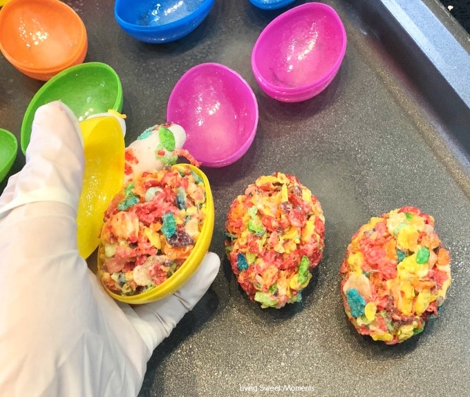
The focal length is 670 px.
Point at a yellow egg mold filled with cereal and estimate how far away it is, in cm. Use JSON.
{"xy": [156, 233], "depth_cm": 27.2}
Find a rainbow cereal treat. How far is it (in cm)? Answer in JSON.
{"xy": [395, 276], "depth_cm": 27.2}
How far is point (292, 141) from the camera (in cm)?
33.5
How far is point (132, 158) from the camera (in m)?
0.305
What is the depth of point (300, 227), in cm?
28.4
